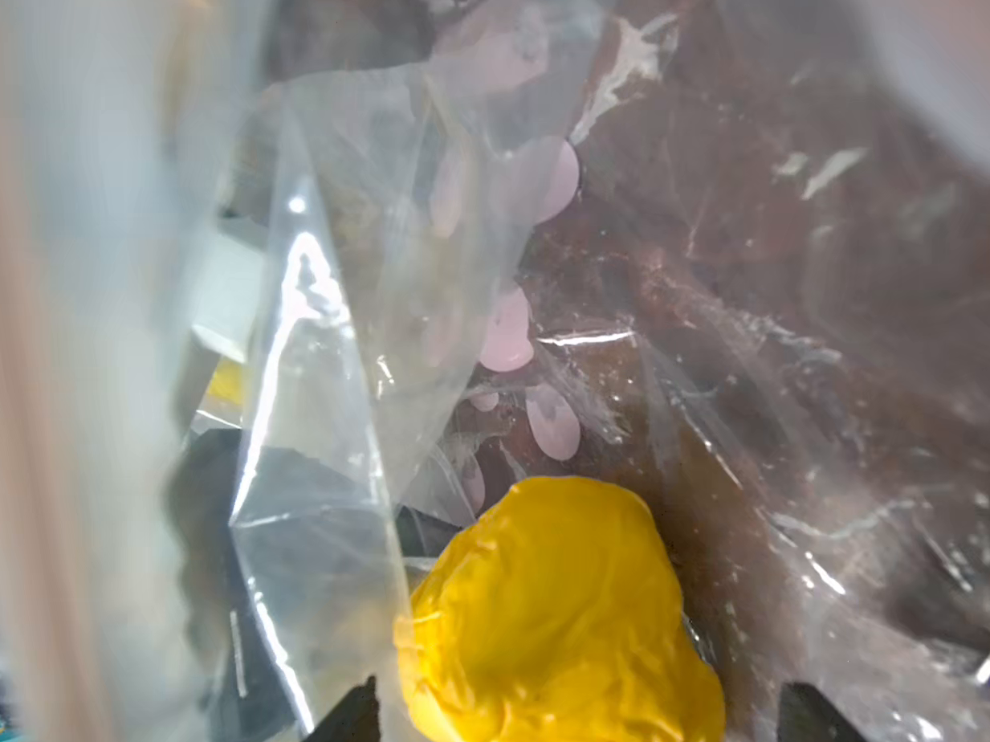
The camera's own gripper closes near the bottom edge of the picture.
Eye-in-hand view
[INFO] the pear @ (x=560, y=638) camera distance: 12 centimeters.
